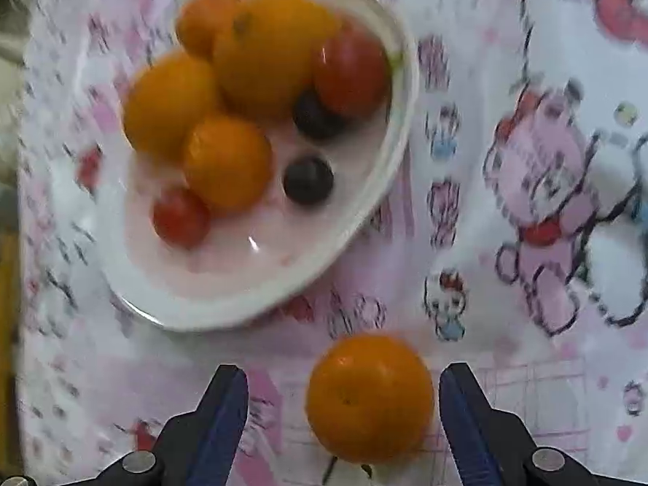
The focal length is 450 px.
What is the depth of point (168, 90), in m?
0.201
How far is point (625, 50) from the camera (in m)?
0.129
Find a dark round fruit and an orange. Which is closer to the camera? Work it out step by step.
Dark round fruit: at (310, 175), depth ≈ 19.0 cm
Orange: at (370, 389), depth ≈ 13.3 cm
Comparison: 13.3 < 19.0
Closer: orange
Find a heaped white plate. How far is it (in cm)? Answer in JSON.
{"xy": [257, 257], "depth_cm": 20.2}
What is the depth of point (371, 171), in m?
0.167
